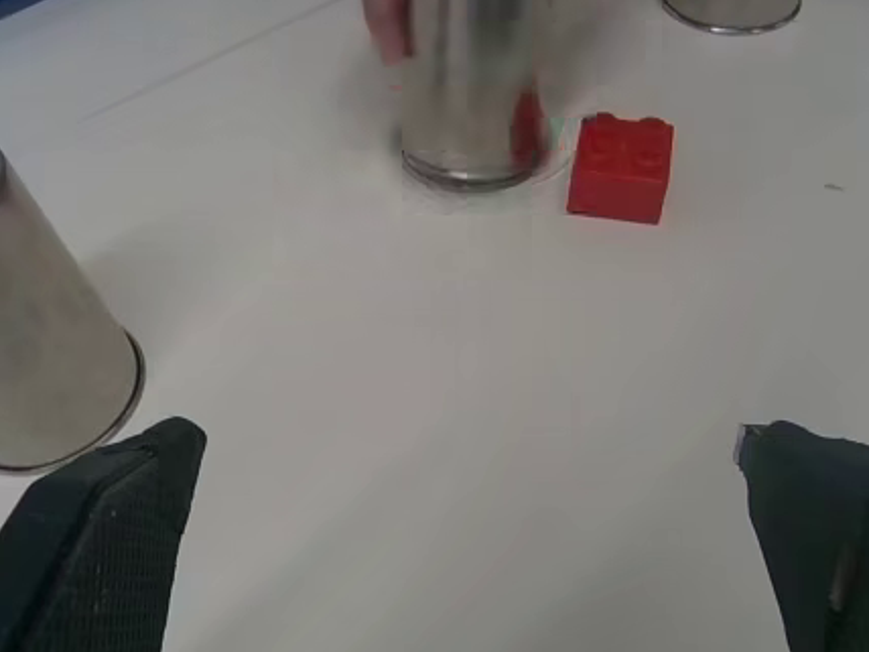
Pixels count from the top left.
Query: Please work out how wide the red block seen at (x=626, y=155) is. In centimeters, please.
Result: 3 cm
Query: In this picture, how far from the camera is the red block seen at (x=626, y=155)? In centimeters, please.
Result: 27 cm
